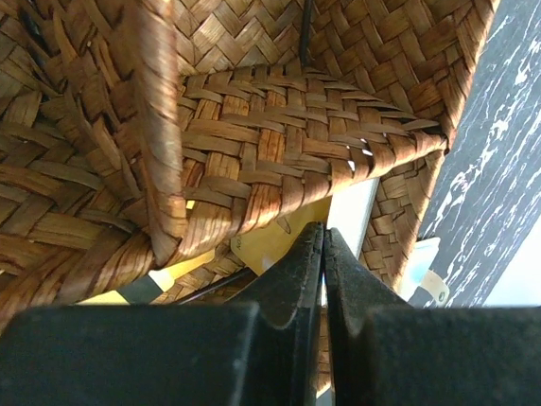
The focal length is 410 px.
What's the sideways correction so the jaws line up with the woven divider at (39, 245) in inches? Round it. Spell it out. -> left: two inches
